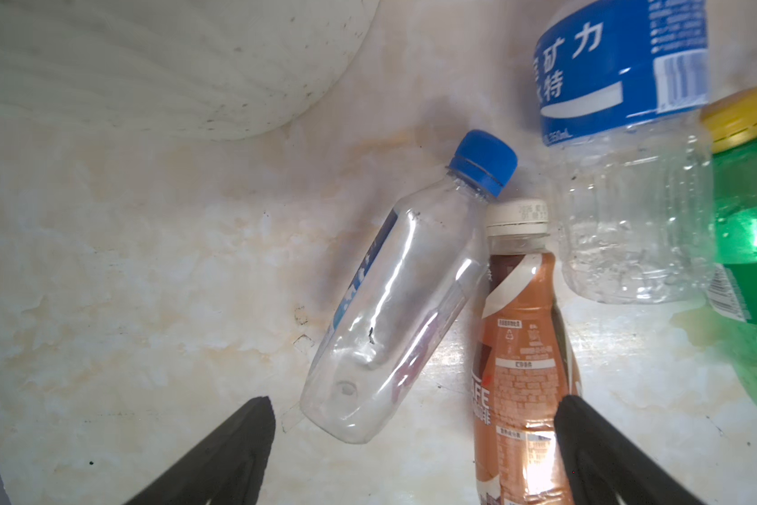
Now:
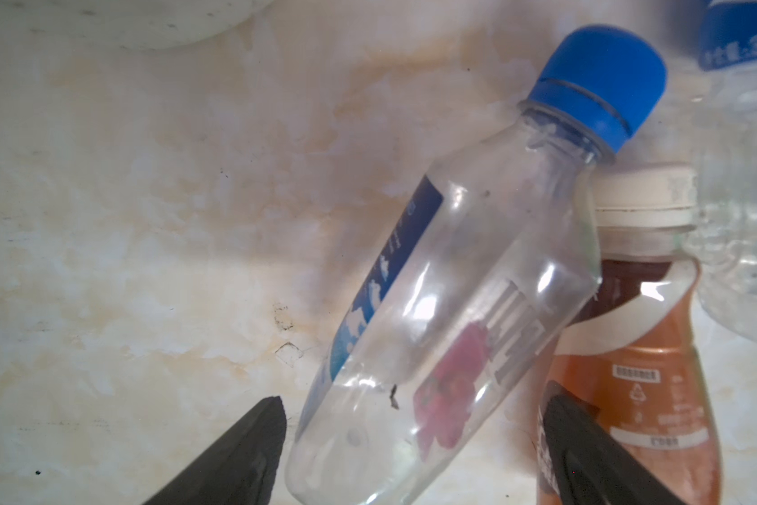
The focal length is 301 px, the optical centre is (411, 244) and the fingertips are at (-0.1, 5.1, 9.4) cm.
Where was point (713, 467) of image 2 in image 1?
[558, 384]
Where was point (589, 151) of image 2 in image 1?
[481, 195]
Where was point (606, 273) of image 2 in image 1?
[492, 263]
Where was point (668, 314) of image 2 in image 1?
[527, 286]
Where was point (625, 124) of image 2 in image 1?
[498, 182]
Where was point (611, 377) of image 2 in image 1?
[496, 326]
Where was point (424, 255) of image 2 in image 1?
[386, 251]
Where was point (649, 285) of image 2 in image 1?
[513, 268]
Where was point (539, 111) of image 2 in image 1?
[454, 173]
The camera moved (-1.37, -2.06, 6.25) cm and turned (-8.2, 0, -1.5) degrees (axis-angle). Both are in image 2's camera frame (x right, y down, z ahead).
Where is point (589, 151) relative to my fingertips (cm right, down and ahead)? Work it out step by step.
Match in image 1: (481, 195)
Lens distortion: small
Corrected for the turn = (481, 195) rotated by (8.2, 0, 1.5) degrees = (485, 151)
Parallax in x = 485 - 589 = -104 px
Pixels from centre = 485 - 411 = 74 px
Depth = (focal length * move right - pixels from centre * move ahead) / parallax = (301 * (-1.37) - 74 * 6.25) / (-104) = (-412.37 - 462.5) / (-104) = -874.87 / (-104) = 8.4 cm
Right of the camera ~ 5.0 cm
Down from the camera ~ -2.4 cm
Offset = (right, down, depth) - fingertips = (5.0, -2.4, 8.4) - (-0.1, 5.1, 9.4) = (5.1, -7.5, -1.0) cm
Between the fingers? no
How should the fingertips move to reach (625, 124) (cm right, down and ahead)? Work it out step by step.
Match in image 1: (498, 182)
Lens distortion: small
Corrected for the turn = (498, 182) rotated by (8.2, 0, 1.5) degrees = (504, 138)
Parallax in x = 504 - 625 = -121 px
Pixels from centre = 504 - 411 = 93 px
Depth = (focal length * move right - pixels from centre * move ahead) / parallax = (301 * (-1.37) - 93 * 6.25) / (-121) = (-412.37 - 581.25) / (-121) = -993.62 / (-121) = 8.2 cm
Right of the camera ~ 5.8 cm
Down from the camera ~ -3.0 cm
Offset = (right, down, depth) - fingertips = (5.8, -3.0, 8.2) - (-0.1, 5.1, 9.4) = (5.9, -8.1, -1.2) cm
Between the fingers? no
